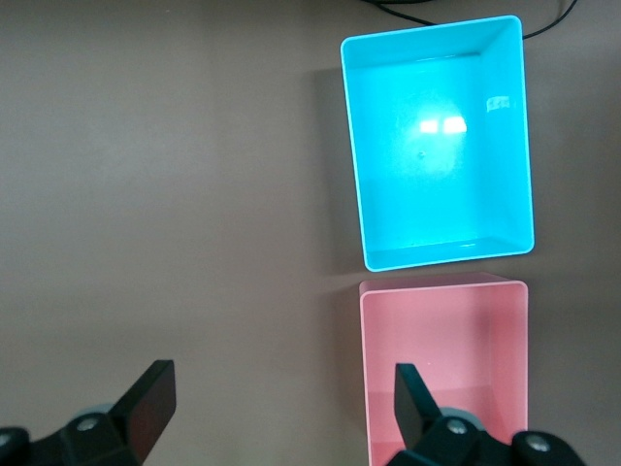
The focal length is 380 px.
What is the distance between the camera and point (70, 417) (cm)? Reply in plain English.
Looking through the camera, point (70, 417) is about 67.2 cm away.
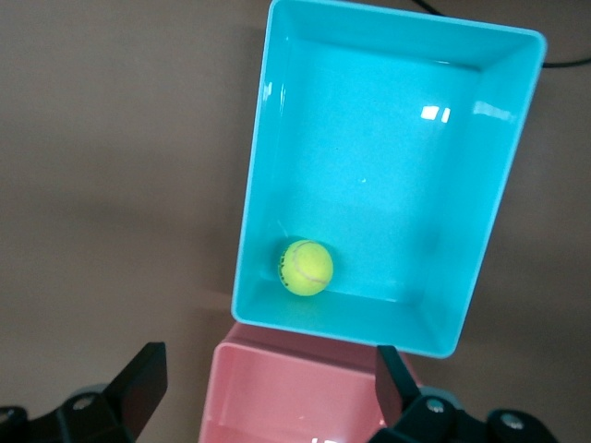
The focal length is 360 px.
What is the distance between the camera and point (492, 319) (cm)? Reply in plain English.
Looking through the camera, point (492, 319) is about 46.6 cm away.
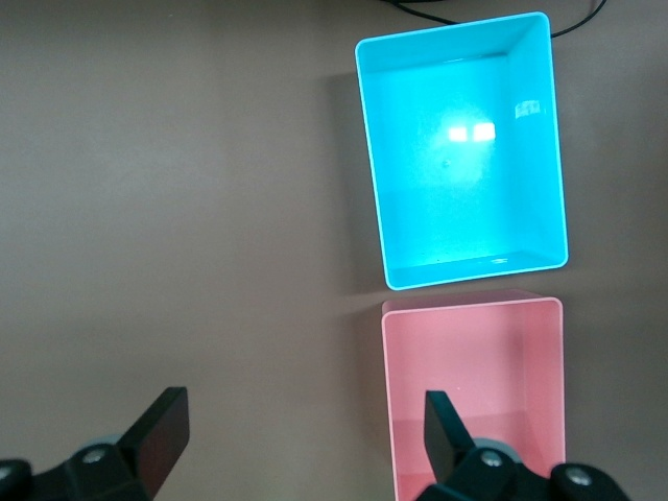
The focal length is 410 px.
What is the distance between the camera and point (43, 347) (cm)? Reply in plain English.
Looking through the camera, point (43, 347) is about 65.6 cm away.
